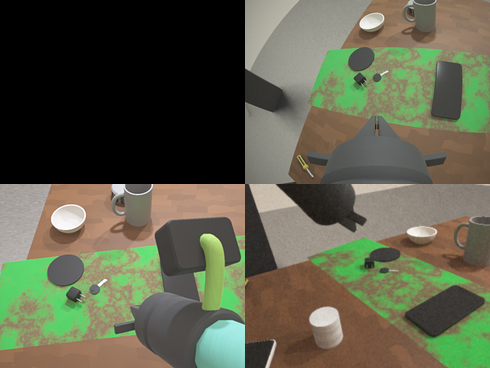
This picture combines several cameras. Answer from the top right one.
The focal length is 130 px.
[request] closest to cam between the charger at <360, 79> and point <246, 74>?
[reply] charger at <360, 79>
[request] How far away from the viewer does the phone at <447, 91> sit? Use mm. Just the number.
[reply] 274
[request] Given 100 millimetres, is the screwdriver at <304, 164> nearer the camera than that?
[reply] No.
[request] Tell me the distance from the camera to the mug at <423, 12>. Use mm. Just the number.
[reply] 295
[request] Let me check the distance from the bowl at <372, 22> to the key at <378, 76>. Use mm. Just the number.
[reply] 244
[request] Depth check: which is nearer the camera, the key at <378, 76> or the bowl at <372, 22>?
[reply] key
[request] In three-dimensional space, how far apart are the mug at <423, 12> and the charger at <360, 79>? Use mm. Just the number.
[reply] 265
